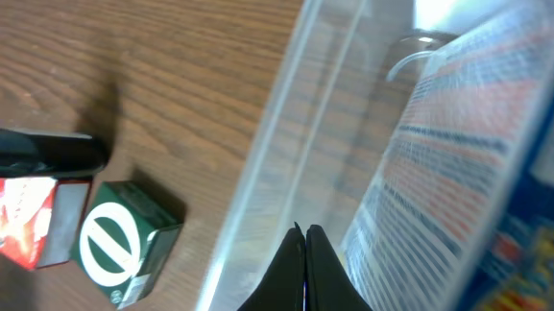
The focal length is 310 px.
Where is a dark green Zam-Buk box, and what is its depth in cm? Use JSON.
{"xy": [125, 242], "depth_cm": 20.9}
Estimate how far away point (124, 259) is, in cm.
20.8
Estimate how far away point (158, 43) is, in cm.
25.0
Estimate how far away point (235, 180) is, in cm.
21.4
